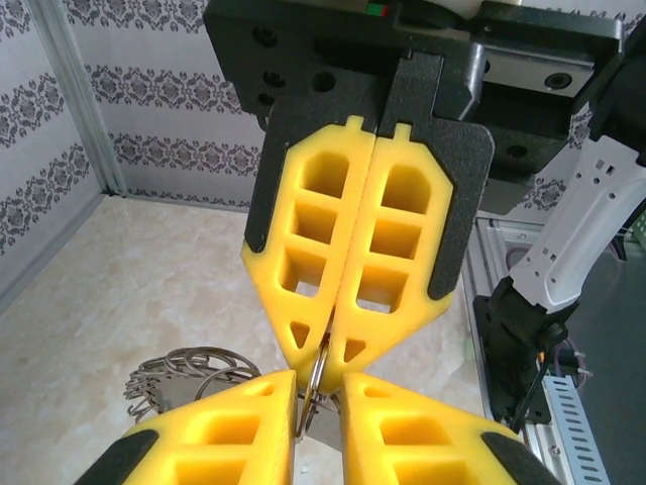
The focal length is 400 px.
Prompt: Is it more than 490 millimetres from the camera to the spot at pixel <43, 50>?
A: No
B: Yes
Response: B: Yes

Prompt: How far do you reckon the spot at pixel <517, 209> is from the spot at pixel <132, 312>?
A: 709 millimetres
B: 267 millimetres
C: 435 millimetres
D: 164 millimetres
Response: A: 709 millimetres

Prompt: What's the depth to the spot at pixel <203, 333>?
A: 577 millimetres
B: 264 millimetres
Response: A: 577 millimetres

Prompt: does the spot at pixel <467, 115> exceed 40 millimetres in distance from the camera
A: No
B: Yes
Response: B: Yes

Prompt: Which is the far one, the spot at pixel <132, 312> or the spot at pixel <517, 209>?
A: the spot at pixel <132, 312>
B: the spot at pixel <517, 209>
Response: B: the spot at pixel <517, 209>

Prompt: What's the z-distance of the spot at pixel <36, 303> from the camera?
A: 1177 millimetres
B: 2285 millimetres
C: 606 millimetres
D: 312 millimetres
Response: C: 606 millimetres

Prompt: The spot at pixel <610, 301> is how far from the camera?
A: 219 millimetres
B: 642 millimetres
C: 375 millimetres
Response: B: 642 millimetres

